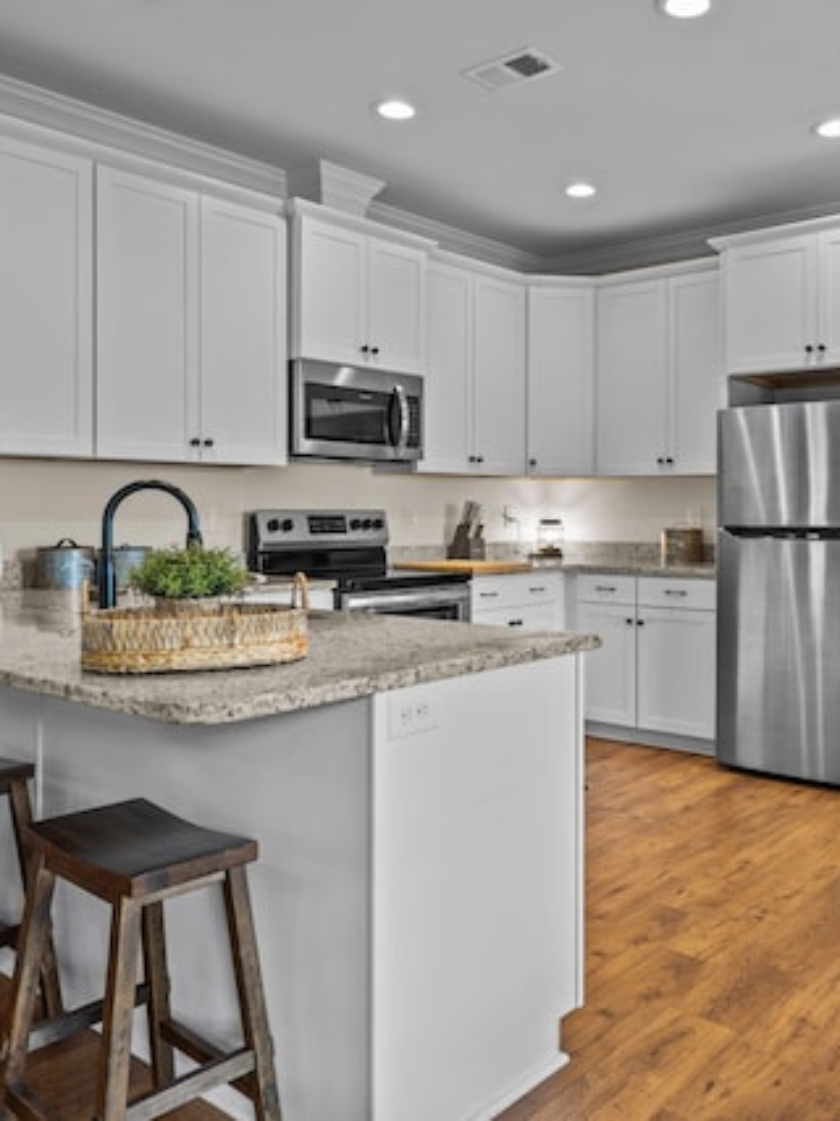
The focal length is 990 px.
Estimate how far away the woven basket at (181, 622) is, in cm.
166.7
